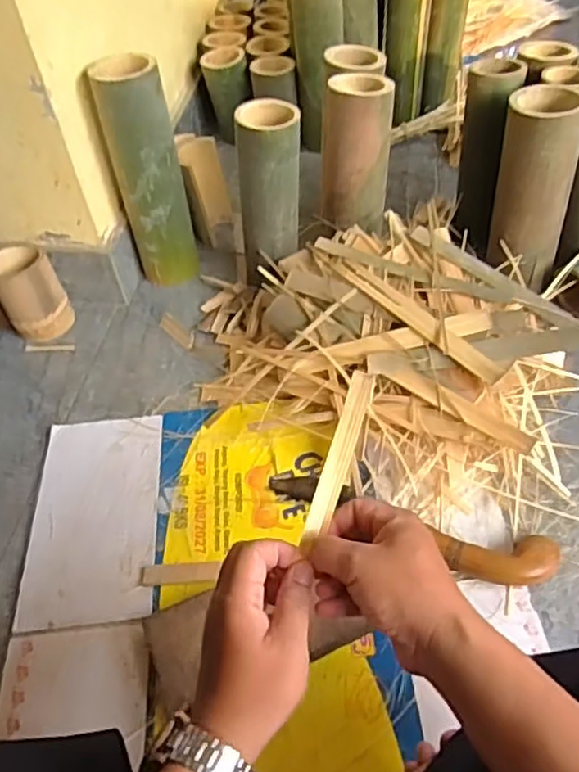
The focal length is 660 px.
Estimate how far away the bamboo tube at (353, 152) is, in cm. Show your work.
Endpoints: (356, 72), (346, 229)
True span ≈ 23.2 cm
Apparent span = √((356 - 346)² + (229 - 72)²) = 157 px
Distance from the camera = focal length · true span / apparent span = 660 · 23.2 / 157 = 97.5 cm
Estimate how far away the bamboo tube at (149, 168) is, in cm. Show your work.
Endpoints: (117, 53), (174, 285)
True span ≈ 35.3 cm
Apparent span = √((174 - 117)² + (285 - 53)²) = 239 px
Distance from the camera = focal length · true span / apparent span = 660 · 35.3 / 239 = 97.5 cm
